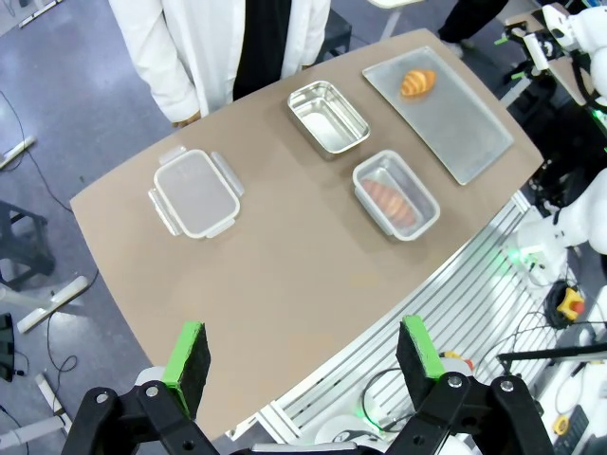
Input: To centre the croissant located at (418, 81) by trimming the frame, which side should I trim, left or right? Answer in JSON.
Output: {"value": "left"}
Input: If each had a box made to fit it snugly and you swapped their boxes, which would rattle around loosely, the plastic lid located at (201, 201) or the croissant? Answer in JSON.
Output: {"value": "the croissant"}
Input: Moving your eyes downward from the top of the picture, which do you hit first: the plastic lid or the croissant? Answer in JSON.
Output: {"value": "the croissant"}
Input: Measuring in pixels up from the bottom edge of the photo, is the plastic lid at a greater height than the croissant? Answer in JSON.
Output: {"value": "no"}
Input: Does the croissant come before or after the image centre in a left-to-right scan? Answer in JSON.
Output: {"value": "after"}
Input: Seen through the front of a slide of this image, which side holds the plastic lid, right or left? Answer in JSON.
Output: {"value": "left"}
